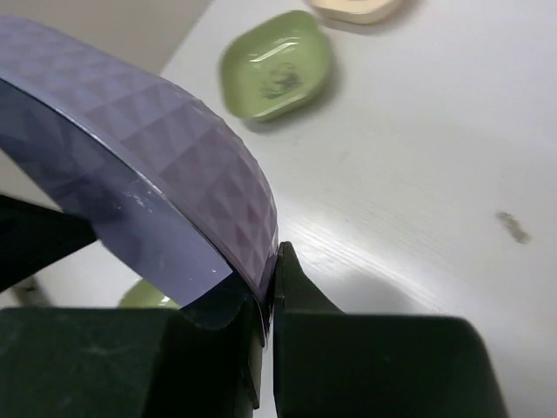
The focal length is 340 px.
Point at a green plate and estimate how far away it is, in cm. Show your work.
Location: (275, 67)
Opposite edges: (223, 93), (327, 41)
Size in pixels = √((327 - 223)² + (93 - 41)²) = 116 px
Real size ≈ 14.6 cm
Depth = focal length · real size / size in pixels = 340 · 14.6 / 116 = 42.8 cm
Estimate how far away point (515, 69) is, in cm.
33.6
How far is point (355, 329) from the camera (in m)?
0.032
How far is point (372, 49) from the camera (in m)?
0.411
